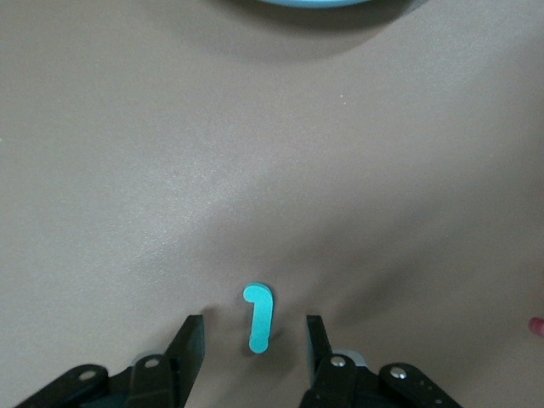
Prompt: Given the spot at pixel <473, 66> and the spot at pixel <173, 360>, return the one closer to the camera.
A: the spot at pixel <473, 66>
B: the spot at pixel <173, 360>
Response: B

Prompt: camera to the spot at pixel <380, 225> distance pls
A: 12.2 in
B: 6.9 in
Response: B

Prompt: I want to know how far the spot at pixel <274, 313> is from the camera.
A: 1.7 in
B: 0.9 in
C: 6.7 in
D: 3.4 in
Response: C

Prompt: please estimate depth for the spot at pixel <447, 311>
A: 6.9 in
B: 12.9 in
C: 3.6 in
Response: A

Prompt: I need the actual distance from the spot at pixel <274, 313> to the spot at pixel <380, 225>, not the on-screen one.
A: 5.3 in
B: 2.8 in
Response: B

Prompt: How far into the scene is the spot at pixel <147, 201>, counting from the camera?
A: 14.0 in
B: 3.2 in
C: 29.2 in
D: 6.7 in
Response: D

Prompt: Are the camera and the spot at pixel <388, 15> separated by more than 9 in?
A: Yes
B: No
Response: B

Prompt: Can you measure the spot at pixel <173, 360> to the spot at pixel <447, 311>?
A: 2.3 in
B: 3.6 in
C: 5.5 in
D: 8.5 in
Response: C

